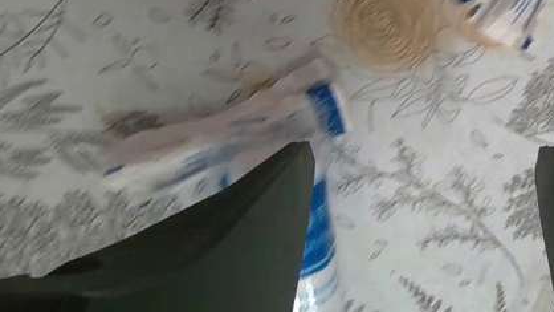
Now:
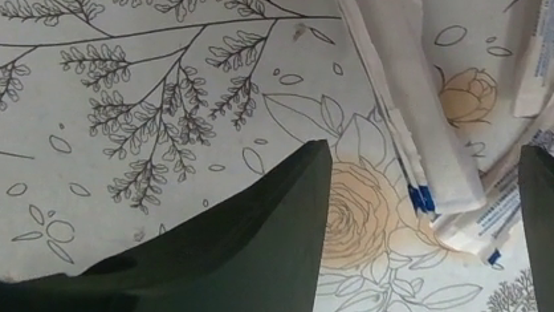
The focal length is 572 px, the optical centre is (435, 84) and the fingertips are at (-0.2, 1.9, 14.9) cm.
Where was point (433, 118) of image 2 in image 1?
out of view
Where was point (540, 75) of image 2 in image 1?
out of view
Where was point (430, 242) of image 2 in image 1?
[469, 39]
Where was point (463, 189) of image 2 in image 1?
out of view
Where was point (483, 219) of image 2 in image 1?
[515, 6]
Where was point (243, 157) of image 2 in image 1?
out of view
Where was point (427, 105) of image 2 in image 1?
out of view
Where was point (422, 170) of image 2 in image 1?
out of view
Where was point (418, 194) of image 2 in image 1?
out of view
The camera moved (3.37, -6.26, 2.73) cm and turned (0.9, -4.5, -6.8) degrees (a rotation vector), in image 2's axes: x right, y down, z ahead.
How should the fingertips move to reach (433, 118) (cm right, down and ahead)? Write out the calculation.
In image 1: out of view, so can't triangulate
Depth ~ 16.2 cm
Right of the camera = (x - centre x) * depth / focal length = (433 - 435) * 16.2 / 572 = -0.1 cm
Down from the camera = (y - centre y) * depth / focal length = (118 - 84) * 16.2 / 572 = 1.0 cm
From the fingertips = (right, down, depth) - fingertips = (-0.1, 1.0, 16.2) - (-0.2, 1.9, 14.9) = (0.1, -0.9, 1.3) cm
Between the fingers? no
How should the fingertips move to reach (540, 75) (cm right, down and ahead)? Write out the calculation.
In image 1: out of view, so can't triangulate
Depth ~ 16.5 cm
Right of the camera = (x - centre x) * depth / focal length = (540 - 435) * 16.5 / 572 = 3.0 cm
Down from the camera = (y - centre y) * depth / focal length = (75 - 84) * 16.5 / 572 = -0.3 cm
From the fingertips = (right, down, depth) - fingertips = (3.0, -0.3, 16.5) - (-0.2, 1.9, 14.9) = (3.2, -2.2, 1.6) cm
Between the fingers? no
